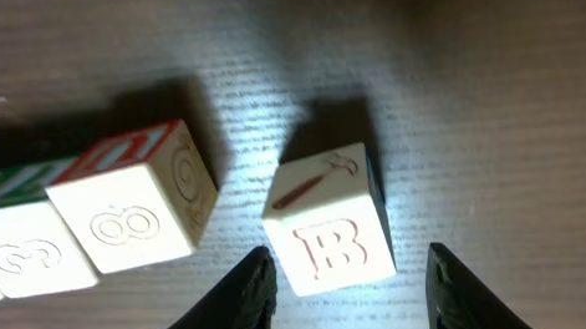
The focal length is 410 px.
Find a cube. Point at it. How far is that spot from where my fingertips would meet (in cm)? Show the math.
Where the fingertips would meet: at (341, 280), depth ≈ 9.5 cm
Cube: at (13, 231), depth ≈ 10.9 cm
Forward = object depth - fingertip depth = 10.9 - 9.5 = 1.4 cm
Right of the fingertips ≈ -9.0 cm
Down from the fingertips ≈ -0.8 cm
Total distance = √(forward² + right² + down²) = √(1.4² + (-9.0)² + (-0.8)²) = 9.1 cm
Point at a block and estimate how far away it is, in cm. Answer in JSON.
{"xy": [325, 218], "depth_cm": 10.5}
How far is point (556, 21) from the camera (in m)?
0.115
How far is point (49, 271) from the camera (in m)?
0.114
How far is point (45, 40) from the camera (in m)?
0.117
